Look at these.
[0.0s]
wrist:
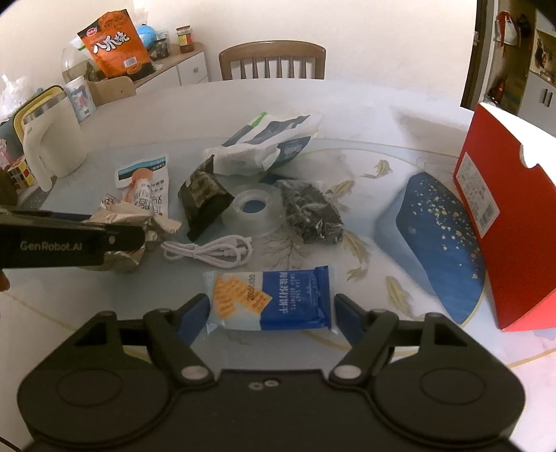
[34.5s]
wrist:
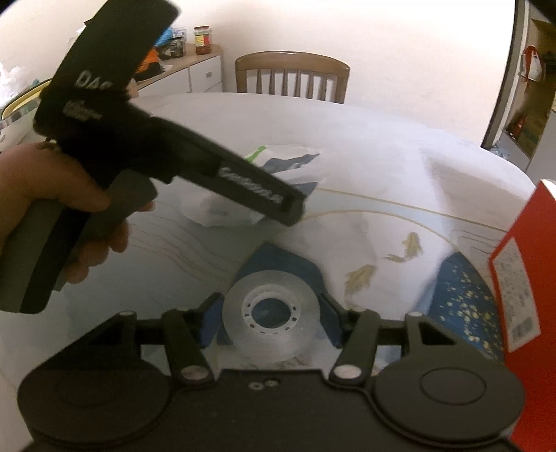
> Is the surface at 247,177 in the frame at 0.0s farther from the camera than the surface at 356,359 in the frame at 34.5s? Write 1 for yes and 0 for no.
1
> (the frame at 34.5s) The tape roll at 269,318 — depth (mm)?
136
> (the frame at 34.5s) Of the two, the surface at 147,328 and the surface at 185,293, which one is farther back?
surface at 185,293
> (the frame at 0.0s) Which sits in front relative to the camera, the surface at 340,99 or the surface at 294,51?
surface at 340,99
